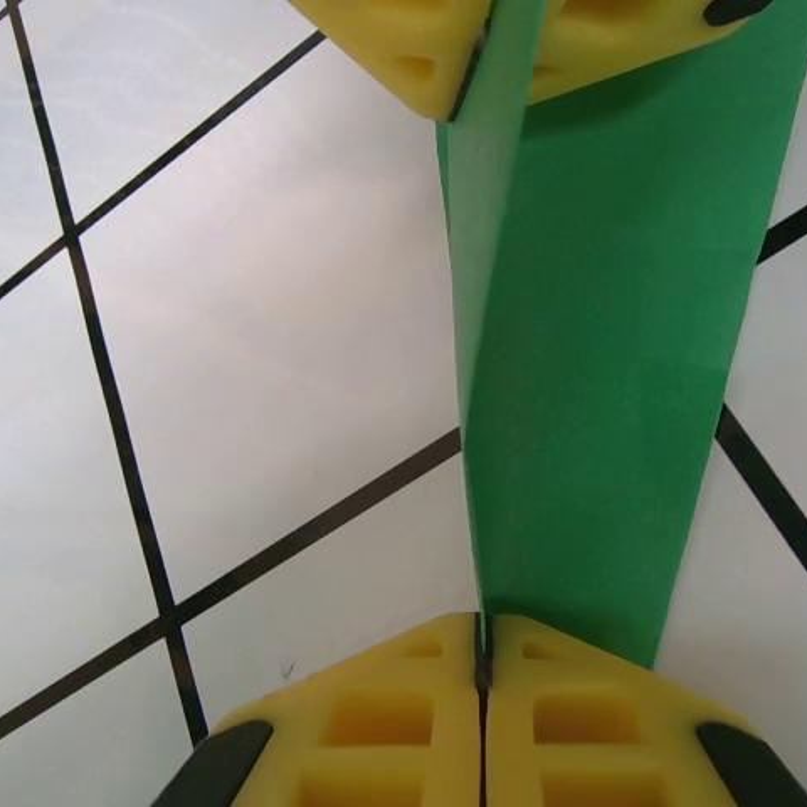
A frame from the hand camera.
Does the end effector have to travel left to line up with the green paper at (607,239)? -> no
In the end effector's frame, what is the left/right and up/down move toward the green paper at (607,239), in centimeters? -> 1.9 right, 5.0 up
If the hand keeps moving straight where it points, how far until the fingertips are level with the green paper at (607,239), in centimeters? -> 3.6
